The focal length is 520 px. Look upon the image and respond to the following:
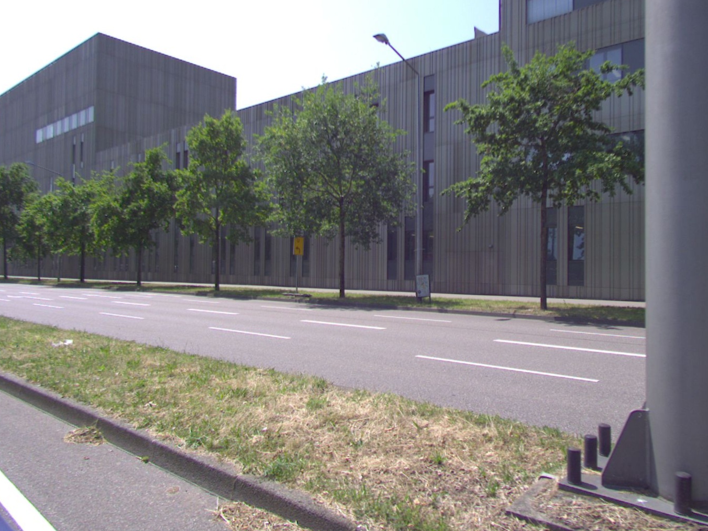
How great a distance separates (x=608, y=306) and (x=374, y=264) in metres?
15.5

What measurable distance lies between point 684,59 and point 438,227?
2682cm

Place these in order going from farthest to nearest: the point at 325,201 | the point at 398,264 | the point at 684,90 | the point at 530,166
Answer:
the point at 398,264 → the point at 325,201 → the point at 530,166 → the point at 684,90

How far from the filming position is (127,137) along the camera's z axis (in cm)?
6289

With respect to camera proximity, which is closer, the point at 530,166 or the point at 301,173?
the point at 530,166

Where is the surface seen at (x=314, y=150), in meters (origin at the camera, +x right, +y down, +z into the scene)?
(-1.67, -4.93, 23.10)

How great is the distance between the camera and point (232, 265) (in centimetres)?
4243

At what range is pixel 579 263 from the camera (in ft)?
76.8

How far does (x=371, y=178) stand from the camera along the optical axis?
21.8 metres

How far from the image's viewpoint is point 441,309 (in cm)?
1888

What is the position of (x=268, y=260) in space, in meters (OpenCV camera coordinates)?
(-6.31, -0.43, 39.62)

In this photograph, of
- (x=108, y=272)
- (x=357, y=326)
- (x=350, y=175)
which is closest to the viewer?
(x=357, y=326)

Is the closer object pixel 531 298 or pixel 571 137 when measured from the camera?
pixel 571 137

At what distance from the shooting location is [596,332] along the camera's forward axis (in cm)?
1255

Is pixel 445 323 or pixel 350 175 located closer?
pixel 445 323

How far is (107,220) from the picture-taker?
126ft

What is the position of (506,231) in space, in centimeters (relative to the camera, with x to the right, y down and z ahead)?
(776, -169, 2596)

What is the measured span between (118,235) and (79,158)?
3174cm

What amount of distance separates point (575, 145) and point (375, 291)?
17656mm

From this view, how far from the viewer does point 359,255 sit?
108 feet

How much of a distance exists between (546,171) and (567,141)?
1.72m

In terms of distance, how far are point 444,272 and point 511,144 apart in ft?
36.7

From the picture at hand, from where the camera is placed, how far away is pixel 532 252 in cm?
2495
